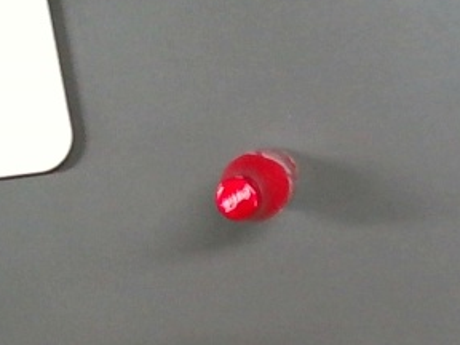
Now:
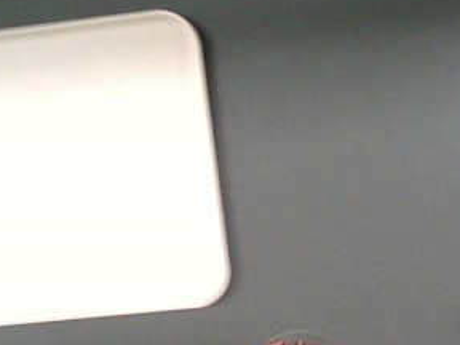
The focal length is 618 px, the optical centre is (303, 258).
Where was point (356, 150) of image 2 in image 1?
[197, 2]
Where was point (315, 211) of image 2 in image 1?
[159, 69]
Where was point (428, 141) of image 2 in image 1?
out of view
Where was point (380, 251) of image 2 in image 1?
[228, 109]
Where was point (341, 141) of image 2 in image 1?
out of view
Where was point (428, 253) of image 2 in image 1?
[277, 109]
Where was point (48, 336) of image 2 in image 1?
out of view
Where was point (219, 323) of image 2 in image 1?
[71, 190]
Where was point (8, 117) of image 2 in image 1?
out of view
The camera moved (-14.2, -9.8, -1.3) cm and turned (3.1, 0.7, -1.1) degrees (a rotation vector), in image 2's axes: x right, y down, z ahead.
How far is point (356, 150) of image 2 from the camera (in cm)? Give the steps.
Match in image 1: (197, 2)
Lens distortion: small
With the camera's turn undone = (197, 2) rotated by (-3.1, -0.7, 1.1) degrees = (196, 38)
Shift in x = 196 − 356 = -160 px
Pixels from centre = 196 − 303 = -107 px
Depth = (focal length × move right − pixels from centre × move ahead) / shift = (618 × (-14.2) − (-107) × (-1.3)) / (-160) = (-8775.6 − 139.1) / (-160) = -8914.7 / (-160) = 55.7 cm
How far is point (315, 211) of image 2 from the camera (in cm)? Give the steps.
Match in image 1: (159, 69)
Lens distortion: small
With the camera's turn undone = (159, 69) rotated by (-3.1, -0.7, 1.1) degrees = (157, 102)
Shift in x = 157 − 315 = -158 px
Pixels from centre = 157 − 303 = -146 px
Depth = (focal length × move right − pixels from centre × move ahead) / shift = (618 × (-14.2) − (-146) × (-1.3)) / (-158) = (-8775.6 − 189.8) / (-158) = -8965.4 / (-158) = 56.7 cm
